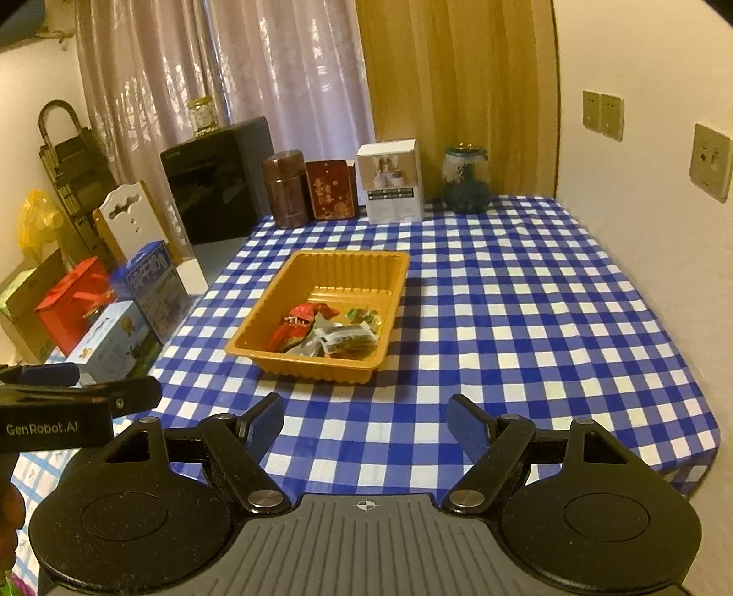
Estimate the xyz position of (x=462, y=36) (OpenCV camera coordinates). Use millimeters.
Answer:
(240, -687, 603)

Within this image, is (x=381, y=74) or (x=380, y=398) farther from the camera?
(x=381, y=74)

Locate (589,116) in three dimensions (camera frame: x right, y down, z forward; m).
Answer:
(0.505, -0.450, 0.544)

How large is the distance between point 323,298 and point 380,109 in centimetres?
53.1

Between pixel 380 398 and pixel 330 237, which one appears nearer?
pixel 380 398

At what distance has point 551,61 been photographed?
598 mm

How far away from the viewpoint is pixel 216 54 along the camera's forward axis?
128.6cm

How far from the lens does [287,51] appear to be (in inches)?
50.99

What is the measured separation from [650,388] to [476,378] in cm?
26.0

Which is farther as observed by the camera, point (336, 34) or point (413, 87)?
point (336, 34)

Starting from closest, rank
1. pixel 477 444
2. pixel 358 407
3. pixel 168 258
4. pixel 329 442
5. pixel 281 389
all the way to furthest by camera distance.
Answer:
pixel 477 444
pixel 329 442
pixel 358 407
pixel 281 389
pixel 168 258

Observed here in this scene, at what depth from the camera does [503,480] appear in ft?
0.201

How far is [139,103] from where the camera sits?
141.4cm

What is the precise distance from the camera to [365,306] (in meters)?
0.576

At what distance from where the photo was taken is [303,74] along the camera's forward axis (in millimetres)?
1378

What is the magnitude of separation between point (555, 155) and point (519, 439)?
3.197ft

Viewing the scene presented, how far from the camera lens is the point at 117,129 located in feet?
5.021

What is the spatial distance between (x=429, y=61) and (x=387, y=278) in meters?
0.580

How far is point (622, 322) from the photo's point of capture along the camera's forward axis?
1.446 feet

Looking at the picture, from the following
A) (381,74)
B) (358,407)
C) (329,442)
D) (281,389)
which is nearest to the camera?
(329,442)

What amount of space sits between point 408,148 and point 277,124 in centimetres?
118.8

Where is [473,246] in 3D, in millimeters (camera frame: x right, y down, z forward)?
(227, -146, 677)

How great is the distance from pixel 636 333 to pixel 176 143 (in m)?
2.203
